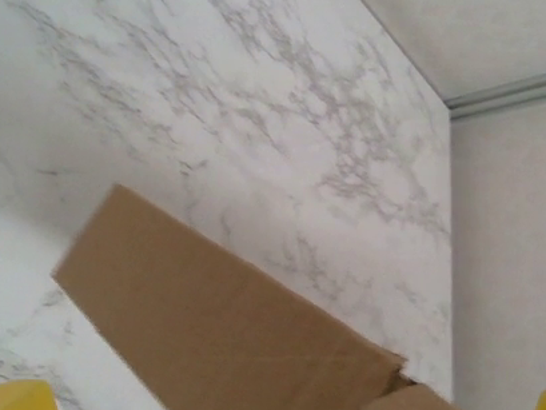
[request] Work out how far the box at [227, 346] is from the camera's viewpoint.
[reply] Around 15.0 centimeters
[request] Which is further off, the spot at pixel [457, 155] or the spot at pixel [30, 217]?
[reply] The spot at pixel [457, 155]
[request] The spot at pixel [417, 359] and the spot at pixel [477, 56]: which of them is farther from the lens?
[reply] The spot at pixel [477, 56]
